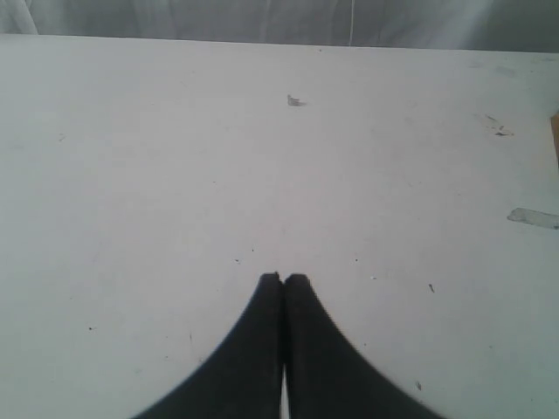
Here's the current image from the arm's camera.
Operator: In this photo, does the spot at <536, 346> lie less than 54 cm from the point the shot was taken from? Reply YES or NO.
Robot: YES.
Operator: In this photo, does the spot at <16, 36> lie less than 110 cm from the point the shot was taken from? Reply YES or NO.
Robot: YES.
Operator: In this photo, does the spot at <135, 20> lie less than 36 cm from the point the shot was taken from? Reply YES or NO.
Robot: NO.
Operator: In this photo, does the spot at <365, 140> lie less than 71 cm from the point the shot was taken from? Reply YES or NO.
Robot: YES.
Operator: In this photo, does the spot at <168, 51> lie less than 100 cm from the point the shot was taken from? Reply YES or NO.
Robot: YES.
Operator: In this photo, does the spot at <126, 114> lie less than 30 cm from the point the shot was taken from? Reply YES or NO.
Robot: NO.
